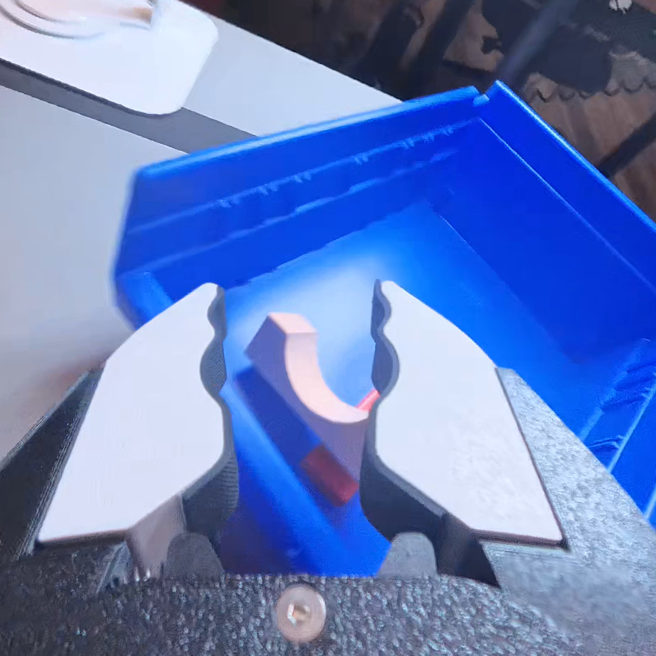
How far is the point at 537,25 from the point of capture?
46.4 cm

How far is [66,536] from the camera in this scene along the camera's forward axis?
6.0cm

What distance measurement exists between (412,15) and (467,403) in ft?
6.716

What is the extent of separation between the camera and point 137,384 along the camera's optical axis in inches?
3.39

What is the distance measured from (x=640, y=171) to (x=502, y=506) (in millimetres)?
3191

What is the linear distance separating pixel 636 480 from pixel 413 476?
16.6 centimetres

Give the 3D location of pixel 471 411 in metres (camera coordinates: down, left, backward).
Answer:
(0.016, -0.027, -0.084)

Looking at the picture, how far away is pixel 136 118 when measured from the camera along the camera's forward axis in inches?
11.72

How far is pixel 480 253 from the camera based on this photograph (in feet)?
1.211

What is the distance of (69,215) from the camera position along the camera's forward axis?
24.3 cm

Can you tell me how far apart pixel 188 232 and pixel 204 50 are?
263mm

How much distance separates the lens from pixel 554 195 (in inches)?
12.33

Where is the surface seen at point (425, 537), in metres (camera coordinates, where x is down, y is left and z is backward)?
(0.029, -0.013, -0.062)

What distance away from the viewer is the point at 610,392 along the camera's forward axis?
27.3 cm
